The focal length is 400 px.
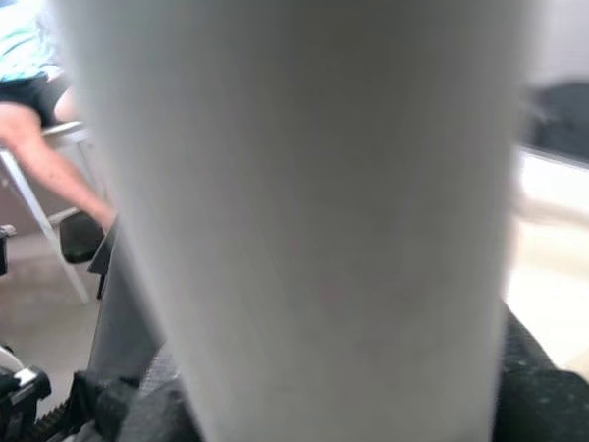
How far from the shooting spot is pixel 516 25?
1.91 inches

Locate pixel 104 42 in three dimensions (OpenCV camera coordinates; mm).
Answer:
(-23, -21, 48)

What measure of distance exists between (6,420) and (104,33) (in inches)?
6.97

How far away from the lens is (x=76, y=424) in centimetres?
16.7

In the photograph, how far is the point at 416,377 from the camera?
59mm

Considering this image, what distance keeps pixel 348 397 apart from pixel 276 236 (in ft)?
0.092

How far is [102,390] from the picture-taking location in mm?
169

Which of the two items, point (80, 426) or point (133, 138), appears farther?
point (80, 426)

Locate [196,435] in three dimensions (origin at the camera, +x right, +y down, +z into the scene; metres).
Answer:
(-0.016, 0.034, 0.064)

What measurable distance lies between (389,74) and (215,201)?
0.025 meters

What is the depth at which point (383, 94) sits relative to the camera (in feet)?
0.142

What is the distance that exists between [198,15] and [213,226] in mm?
24

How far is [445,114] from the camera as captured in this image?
0.156ft

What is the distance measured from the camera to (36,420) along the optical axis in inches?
6.80

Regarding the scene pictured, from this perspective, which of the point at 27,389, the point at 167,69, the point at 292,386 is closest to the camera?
the point at 167,69

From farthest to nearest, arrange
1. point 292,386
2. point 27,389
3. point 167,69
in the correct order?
point 27,389
point 292,386
point 167,69

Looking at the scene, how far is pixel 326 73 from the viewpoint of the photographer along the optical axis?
4.2 centimetres

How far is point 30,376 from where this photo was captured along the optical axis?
0.167 m

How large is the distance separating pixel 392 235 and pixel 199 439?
46 millimetres

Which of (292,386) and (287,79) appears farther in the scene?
(292,386)

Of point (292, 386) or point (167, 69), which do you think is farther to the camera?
point (292, 386)

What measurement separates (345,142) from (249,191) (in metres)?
0.013

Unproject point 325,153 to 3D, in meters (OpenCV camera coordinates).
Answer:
(0.003, -0.007, 0.045)
